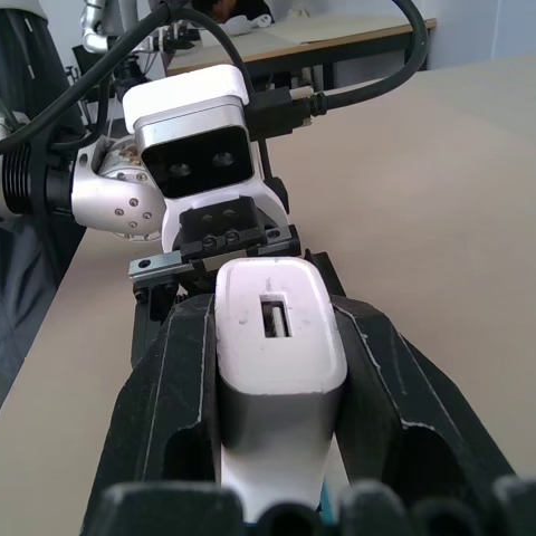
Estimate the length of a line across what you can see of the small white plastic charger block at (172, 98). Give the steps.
Actual size ≈ 4.5 cm
Endpoints: (124, 111), (244, 81)
Apparent size = sqrt((244 - 124)^2 + (111 - 81)^2) = 124 px
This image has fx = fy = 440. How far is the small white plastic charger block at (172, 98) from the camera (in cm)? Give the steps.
Distance = focal length * actual size / apparent size = 440 * 4.5 / 124 = 16.0 cm
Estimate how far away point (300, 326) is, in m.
0.08
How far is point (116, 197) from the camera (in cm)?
25.9
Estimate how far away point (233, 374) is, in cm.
7.2
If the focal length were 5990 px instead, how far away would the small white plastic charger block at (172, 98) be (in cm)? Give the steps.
Distance = focal length * actual size / apparent size = 5990 * 4.5 / 124 = 217.4 cm
